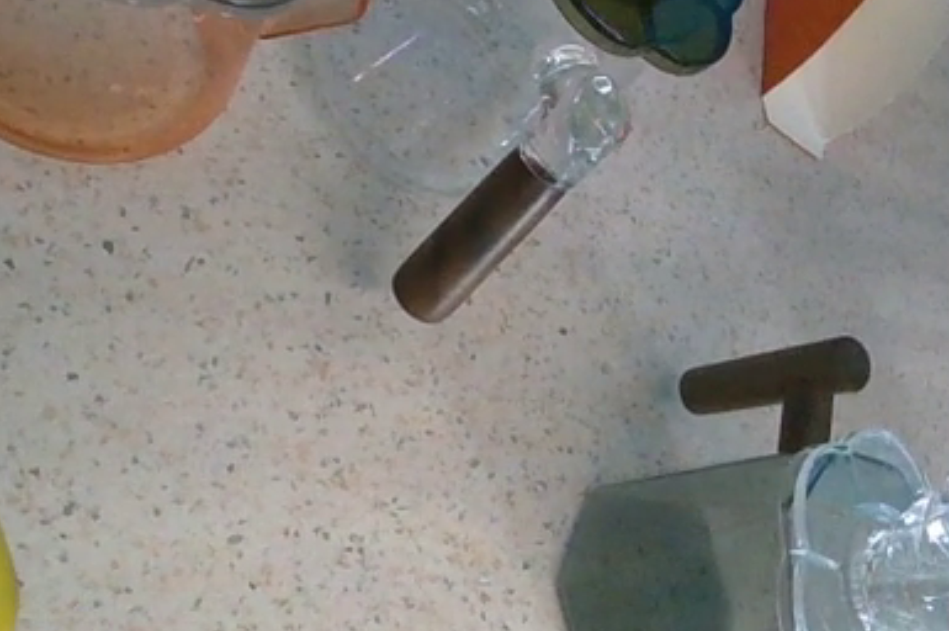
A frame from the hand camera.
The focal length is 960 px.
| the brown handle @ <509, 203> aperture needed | 2cm |
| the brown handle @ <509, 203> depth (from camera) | 28cm |
